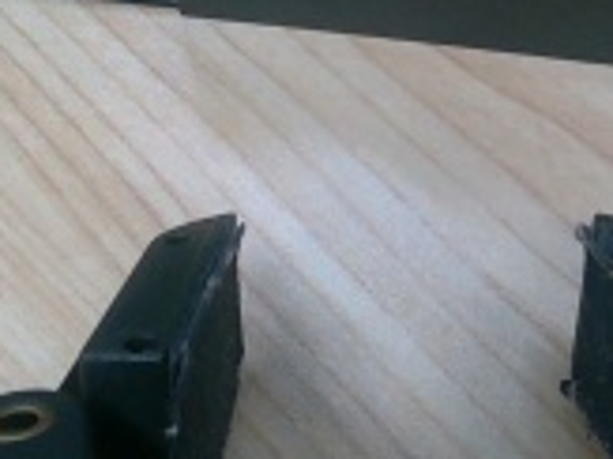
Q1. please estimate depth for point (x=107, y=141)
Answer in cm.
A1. around 13.3 centimetres

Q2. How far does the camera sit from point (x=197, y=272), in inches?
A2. around 3.1 inches

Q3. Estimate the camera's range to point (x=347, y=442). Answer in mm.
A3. around 105 millimetres

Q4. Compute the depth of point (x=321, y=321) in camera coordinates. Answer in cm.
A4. around 11.4 centimetres

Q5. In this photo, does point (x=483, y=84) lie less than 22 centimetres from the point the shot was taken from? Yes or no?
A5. yes

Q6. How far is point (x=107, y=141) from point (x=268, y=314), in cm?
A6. around 4.2 centimetres

